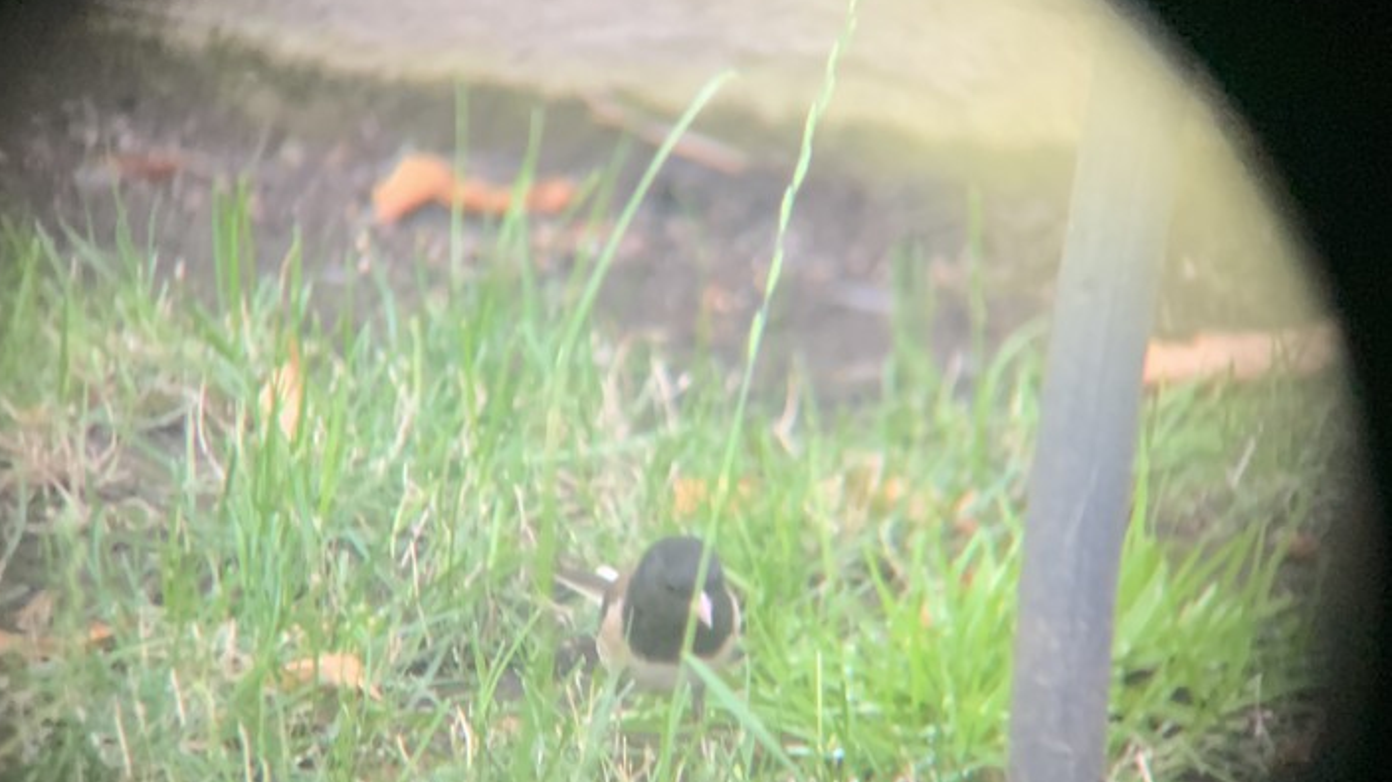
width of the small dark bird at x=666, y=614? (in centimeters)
7.1 centimeters
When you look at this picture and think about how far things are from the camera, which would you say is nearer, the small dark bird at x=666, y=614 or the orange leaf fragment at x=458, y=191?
the small dark bird
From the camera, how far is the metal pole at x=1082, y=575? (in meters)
1.409 meters
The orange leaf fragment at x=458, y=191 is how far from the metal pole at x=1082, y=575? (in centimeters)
73.9 centimeters
